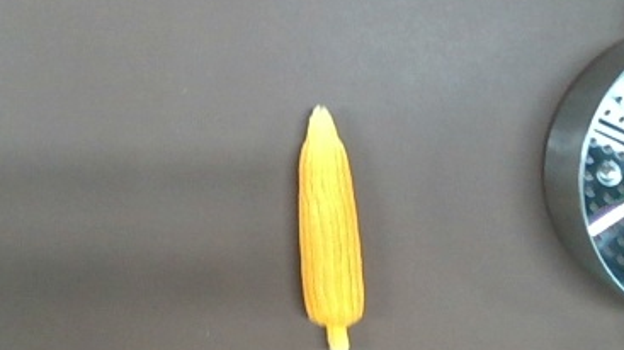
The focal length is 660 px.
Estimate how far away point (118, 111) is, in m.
0.559
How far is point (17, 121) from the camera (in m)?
0.564
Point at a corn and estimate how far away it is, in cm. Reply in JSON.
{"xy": [332, 281], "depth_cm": 53.1}
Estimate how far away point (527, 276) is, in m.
0.566
